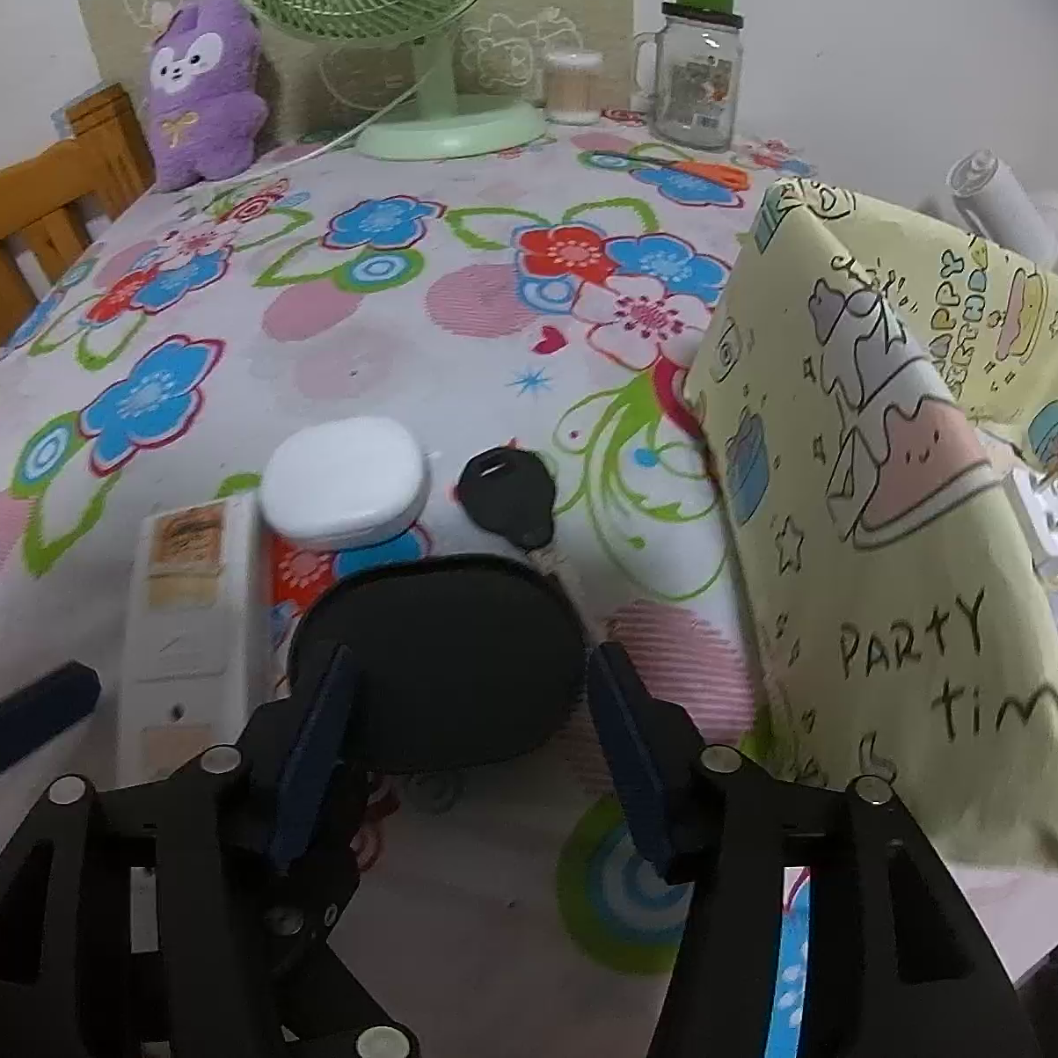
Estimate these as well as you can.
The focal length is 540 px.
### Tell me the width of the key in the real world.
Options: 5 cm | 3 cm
3 cm

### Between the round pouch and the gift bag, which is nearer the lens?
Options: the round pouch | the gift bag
the gift bag

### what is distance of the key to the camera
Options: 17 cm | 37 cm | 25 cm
17 cm

